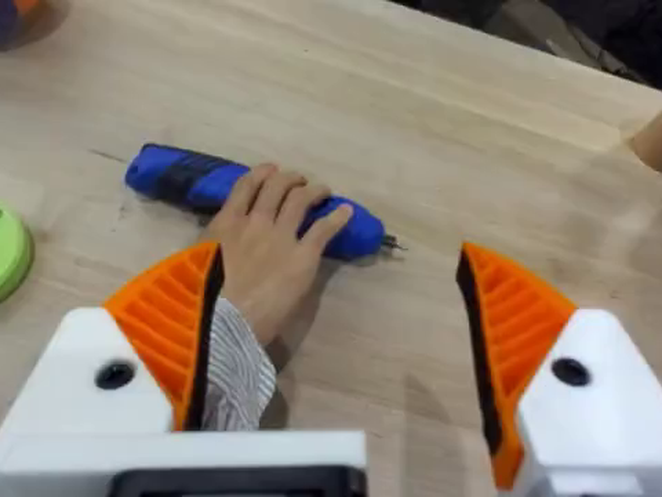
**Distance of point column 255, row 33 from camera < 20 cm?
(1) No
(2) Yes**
(1) No

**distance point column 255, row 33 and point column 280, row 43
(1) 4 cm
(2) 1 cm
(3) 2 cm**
(3) 2 cm

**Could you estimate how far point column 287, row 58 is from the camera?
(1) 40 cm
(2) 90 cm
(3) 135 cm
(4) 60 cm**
(1) 40 cm

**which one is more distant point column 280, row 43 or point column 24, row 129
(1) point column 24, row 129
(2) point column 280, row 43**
(2) point column 280, row 43

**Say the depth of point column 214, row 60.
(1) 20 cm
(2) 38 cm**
(2) 38 cm

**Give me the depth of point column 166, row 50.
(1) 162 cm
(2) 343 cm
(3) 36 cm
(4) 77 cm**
(3) 36 cm

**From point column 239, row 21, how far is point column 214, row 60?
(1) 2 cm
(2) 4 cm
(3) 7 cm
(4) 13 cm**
(2) 4 cm

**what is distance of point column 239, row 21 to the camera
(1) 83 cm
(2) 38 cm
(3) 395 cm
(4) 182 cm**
(2) 38 cm

